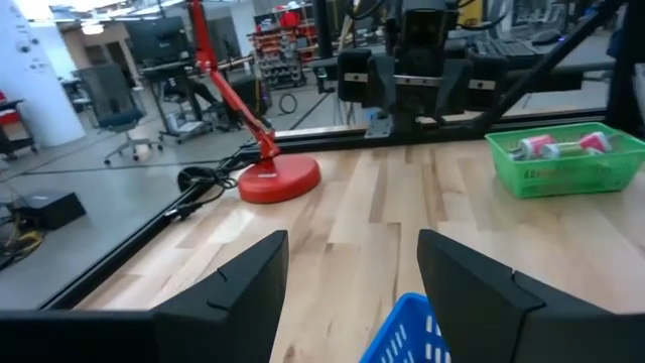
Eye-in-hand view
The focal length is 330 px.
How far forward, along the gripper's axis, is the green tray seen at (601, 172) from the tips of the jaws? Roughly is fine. 27 cm
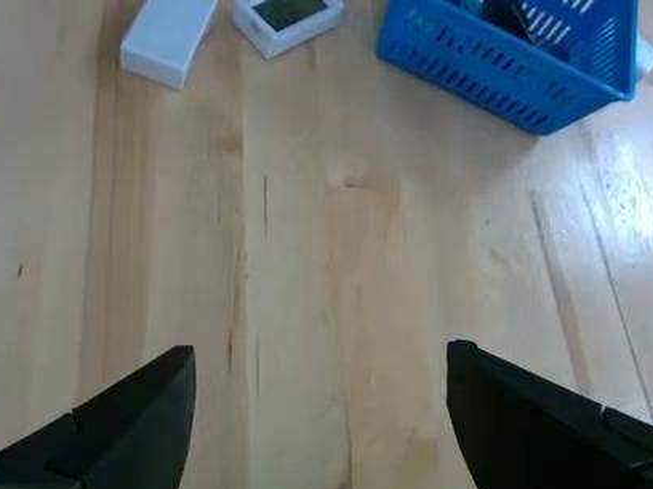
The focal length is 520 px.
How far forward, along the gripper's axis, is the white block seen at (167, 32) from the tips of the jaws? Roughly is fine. 21 cm
